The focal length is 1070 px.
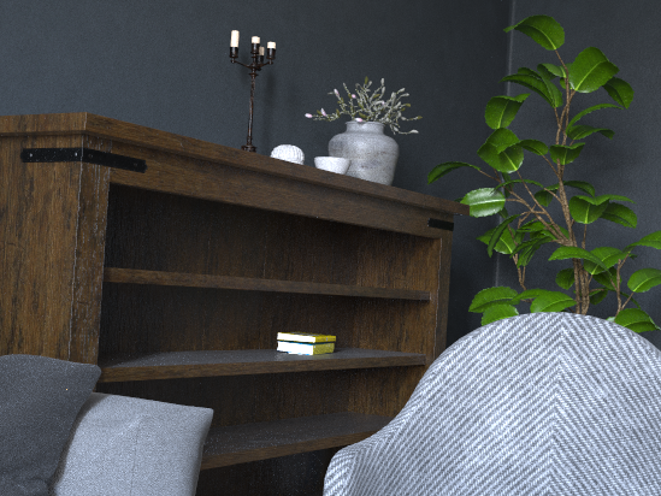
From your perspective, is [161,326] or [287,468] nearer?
[161,326]

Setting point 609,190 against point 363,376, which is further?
point 609,190

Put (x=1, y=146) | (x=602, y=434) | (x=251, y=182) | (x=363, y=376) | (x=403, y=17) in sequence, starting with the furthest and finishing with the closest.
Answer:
(x=403, y=17)
(x=363, y=376)
(x=251, y=182)
(x=1, y=146)
(x=602, y=434)

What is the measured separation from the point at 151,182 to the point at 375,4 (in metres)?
1.94

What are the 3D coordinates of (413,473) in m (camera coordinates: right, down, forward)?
(0.14, 0.38, 1.78)

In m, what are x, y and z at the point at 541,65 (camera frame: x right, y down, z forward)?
(0.85, -0.74, 4.31)

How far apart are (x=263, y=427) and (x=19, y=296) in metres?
1.20

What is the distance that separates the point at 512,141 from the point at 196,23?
4.22ft

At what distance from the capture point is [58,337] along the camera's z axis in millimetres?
2356

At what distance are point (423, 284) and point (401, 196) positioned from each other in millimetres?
548

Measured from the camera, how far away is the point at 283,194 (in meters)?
2.99

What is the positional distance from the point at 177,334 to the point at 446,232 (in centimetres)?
113

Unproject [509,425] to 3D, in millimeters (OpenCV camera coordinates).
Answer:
(313, 310, 1841)

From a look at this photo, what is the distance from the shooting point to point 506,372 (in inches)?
73.1

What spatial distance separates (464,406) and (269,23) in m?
2.11

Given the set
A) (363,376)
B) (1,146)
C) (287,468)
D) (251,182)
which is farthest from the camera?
(363,376)

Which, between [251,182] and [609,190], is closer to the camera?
[251,182]

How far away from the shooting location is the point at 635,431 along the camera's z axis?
5.75 ft

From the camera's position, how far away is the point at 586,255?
3788 millimetres

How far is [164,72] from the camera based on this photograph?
3.19 metres

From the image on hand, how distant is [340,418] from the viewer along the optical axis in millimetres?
3808

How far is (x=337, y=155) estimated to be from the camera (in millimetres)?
3602

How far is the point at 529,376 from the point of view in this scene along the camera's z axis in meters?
1.85
